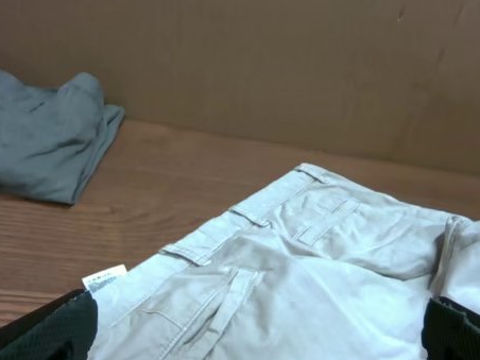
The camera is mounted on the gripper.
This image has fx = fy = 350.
is the robot hand on the right or left of the waistband seen at <120, 296> in this shot?
Answer:
right
i want the waistband seen at <120, 296> where the small white tag seen at <97, 280> is. how far left/right, up/down and forward/back in camera terms?
Answer:
23 millimetres to the left, then 11 millimetres up, then 7 millimetres forward
